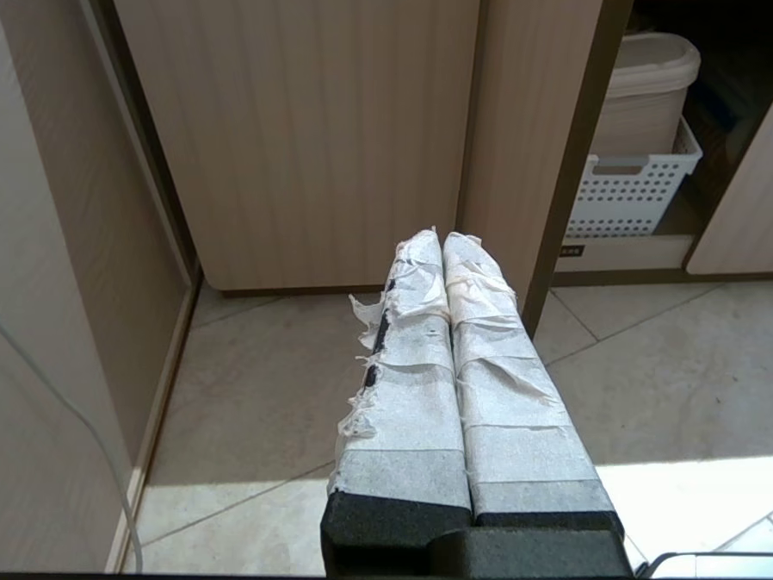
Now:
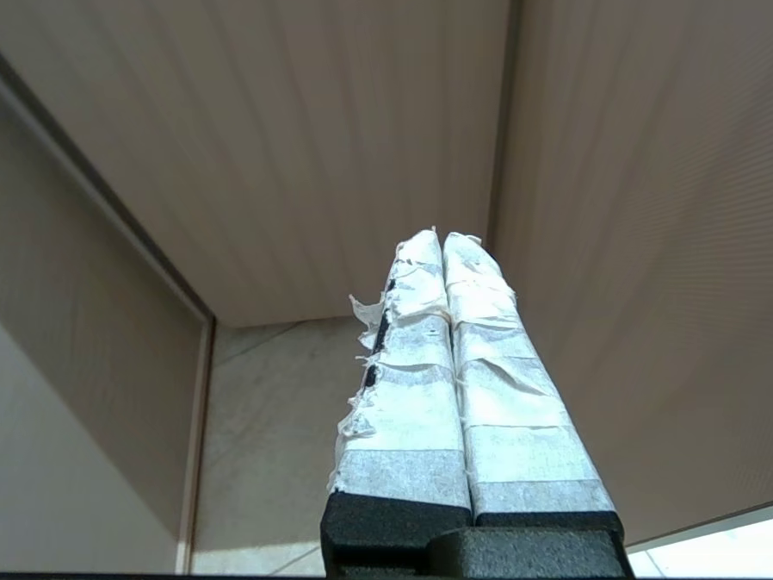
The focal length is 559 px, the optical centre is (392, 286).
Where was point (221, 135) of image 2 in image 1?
[245, 52]
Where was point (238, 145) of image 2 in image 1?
[258, 64]
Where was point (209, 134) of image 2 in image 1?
[236, 49]
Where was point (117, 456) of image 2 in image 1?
[99, 334]
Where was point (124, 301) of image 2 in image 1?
[128, 213]
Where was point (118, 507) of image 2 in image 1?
[90, 381]
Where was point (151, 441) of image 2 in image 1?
[127, 350]
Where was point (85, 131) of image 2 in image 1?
[135, 31]
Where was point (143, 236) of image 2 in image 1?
[153, 170]
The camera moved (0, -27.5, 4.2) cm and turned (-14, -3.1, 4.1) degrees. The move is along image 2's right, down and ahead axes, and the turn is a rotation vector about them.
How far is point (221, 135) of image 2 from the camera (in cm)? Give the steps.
Same point in image 1: (245, 52)
Lens distortion: small
With the camera's turn undone = (245, 52) rotated by (14, 3.1, -4.1) degrees = (234, -113)
Disparity in y = -113 - 135 = -248 px
Pixels from centre = -113 - 286 = -399 px
Depth = (focal length * move down - pixels from centre * move ahead) / disparity = (559 * (-27.5) - (-399) * 4.2) / (-248) = (-15372.5 - (-1675.8)) / (-248) = -13696.7 / (-248) = 55.2 cm
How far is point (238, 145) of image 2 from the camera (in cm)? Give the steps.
Same point in image 1: (258, 64)
Lens distortion: small
With the camera's turn undone = (258, 64) rotated by (14, 3.1, -4.1) degrees = (251, -99)
Disparity in y = -99 - 145 = -244 px
Pixels from centre = -99 - 286 = -385 px
Depth = (focal length * move down - pixels from centre * move ahead) / disparity = (559 * (-27.5) - (-385) * 4.2) / (-244) = (-15372.5 - (-1617)) / (-244) = -13755.5 / (-244) = 56.4 cm
